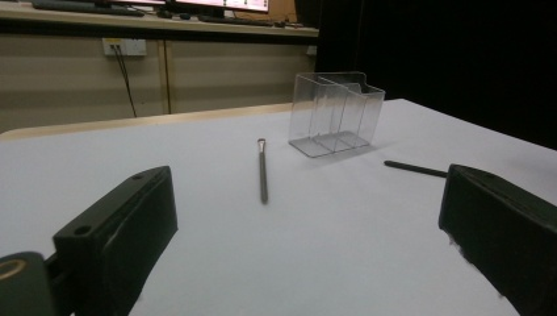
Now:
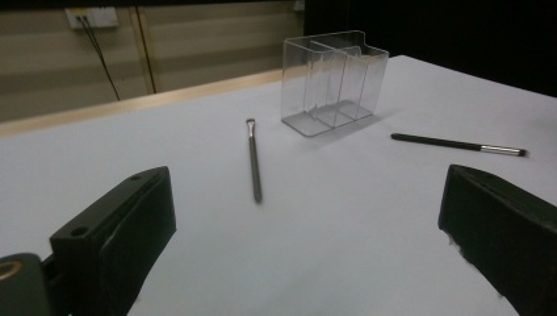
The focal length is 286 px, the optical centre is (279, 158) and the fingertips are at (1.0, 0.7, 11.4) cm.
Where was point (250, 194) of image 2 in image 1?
[257, 198]
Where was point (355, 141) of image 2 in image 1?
[352, 164]
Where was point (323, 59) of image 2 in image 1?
[328, 94]
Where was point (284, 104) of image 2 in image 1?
[292, 130]
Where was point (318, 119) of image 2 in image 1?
[321, 144]
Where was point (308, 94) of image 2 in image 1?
[313, 123]
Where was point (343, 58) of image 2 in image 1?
[345, 93]
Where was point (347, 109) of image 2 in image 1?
[347, 138]
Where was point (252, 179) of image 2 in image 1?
[260, 185]
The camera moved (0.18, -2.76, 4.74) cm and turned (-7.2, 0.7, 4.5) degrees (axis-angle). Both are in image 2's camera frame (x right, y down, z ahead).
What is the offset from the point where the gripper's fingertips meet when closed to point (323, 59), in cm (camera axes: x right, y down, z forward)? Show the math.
Same point in image 1: (328, 94)
Lens distortion: small
Without the rotation = (328, 94) rotated by (7.2, -0.7, -4.5) degrees = (319, 51)
Parallax in y = 51 − 59 = -8 px, too small to triangulate
Depth by eye ≈ 28.9 cm
Right of the camera = (x − centre x) × depth / focal length = (323 − 279) × 28.9 / 286 = 4.4 cm
Down from the camera = (y − centre y) × depth / focal length = (59 − 158) × 28.9 / 286 = -10.0 cm
From the fingertips = (right, down, depth) − fingertips = (4.4, -10.0, 28.9) − (1.0, 0.7, 11.4) = (3.4, -10.7, 17.5) cm
Between the fingers? no
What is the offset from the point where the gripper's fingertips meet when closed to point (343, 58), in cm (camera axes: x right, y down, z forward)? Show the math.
Same point in image 1: (345, 93)
Lens distortion: small
Without the rotation = (345, 93) rotated by (7.2, -0.7, -4.5) degrees = (337, 49)
Parallax in y = 49 − 58 = -9 px, too small to triangulate
Depth by eye ≈ 30.4 cm
Right of the camera = (x − centre x) × depth / focal length = (343 − 279) × 30.4 / 286 = 6.8 cm
Down from the camera = (y − centre y) × depth / focal length = (58 − 158) × 30.4 / 286 = -10.6 cm
From the fingertips = (right, down, depth) − fingertips = (6.8, -10.6, 30.4) − (1.0, 0.7, 11.4) = (5.8, -11.3, 19.0) cm
Between the fingers? no
